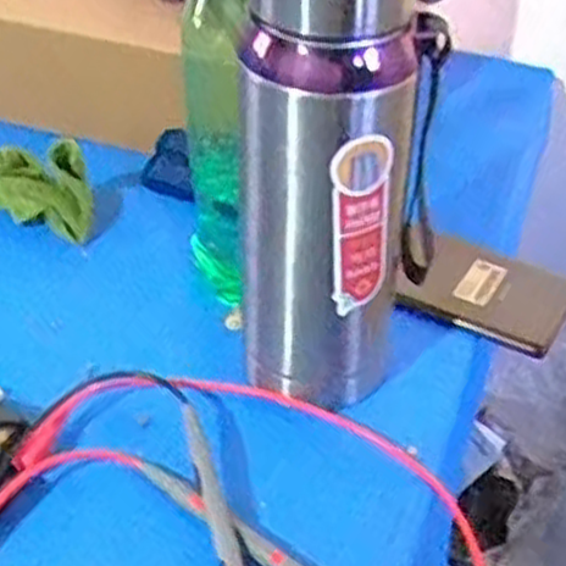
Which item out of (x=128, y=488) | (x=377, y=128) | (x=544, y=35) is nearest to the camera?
(x=377, y=128)

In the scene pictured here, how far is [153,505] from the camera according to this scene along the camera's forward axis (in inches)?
17.32

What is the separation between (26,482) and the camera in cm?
44.1

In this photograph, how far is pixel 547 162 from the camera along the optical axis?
0.90 metres

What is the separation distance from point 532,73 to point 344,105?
0.48 meters

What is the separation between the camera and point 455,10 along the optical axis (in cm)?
83.9

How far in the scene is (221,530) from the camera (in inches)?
16.56

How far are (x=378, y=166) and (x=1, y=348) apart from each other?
0.809 ft

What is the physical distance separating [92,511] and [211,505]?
56 millimetres

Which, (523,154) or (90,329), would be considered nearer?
(90,329)

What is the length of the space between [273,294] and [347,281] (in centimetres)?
4.2

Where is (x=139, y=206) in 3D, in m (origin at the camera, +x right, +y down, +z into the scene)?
(-0.093, -0.050, 0.623)

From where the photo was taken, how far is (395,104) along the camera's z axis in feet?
1.32

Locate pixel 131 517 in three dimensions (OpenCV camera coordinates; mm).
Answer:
(-70, 108, 436)

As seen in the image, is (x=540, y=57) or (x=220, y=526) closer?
(x=220, y=526)

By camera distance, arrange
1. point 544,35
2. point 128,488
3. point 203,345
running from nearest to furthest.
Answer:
point 128,488, point 203,345, point 544,35

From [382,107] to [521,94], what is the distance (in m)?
0.49

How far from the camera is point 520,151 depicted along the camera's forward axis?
91.2 centimetres

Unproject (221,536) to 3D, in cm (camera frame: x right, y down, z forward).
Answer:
(-2.7, 11.2, 41.8)

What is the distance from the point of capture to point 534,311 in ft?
1.81

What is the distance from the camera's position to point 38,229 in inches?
23.78

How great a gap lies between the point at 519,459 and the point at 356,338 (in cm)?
47.6

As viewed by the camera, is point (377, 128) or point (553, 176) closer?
point (377, 128)
